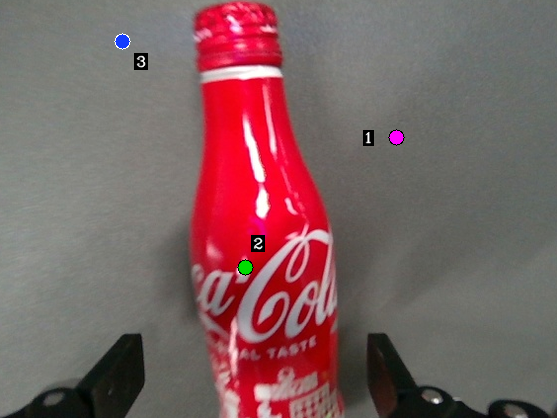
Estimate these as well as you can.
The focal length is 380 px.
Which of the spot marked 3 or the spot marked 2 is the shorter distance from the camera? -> The spot marked 2.
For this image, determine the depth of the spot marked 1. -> ~15.6 cm.
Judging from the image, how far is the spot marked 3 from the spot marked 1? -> ~11.1 cm.
